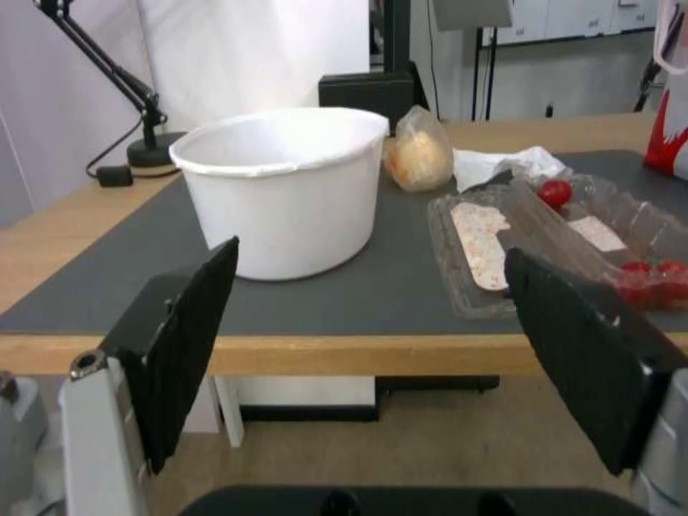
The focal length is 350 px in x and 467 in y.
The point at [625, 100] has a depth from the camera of 3002mm.
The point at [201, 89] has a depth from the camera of 895mm.
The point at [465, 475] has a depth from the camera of 1040mm.
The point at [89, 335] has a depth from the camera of 282mm.
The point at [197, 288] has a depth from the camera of 94mm.
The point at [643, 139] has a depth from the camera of 636mm.
